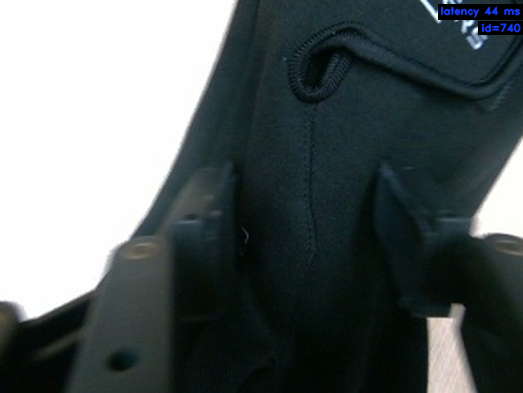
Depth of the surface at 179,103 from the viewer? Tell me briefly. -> Depth: 4.4 inches.
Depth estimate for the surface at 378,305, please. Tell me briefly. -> Approximately 3.9 inches.
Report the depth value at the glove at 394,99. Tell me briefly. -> Estimated at 3.4 inches.
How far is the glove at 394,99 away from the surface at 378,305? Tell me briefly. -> They're about 2.2 inches apart.
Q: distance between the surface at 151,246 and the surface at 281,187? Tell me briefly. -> The distance is about 1.4 inches.
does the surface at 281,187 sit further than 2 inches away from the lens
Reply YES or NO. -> YES
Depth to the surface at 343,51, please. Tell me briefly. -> Its depth is about 3.2 inches.
